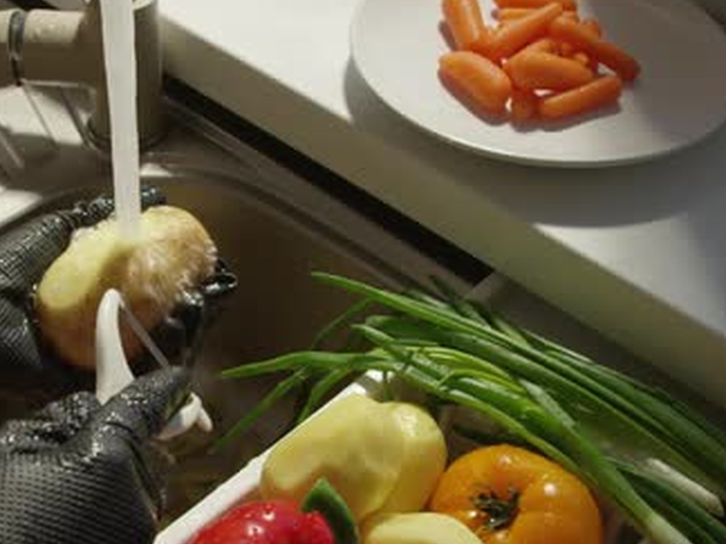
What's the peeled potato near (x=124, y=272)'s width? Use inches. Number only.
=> 2.2
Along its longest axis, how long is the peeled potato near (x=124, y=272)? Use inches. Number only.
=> 3.7
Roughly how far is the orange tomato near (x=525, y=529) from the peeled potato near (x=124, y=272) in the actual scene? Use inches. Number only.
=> 8.9
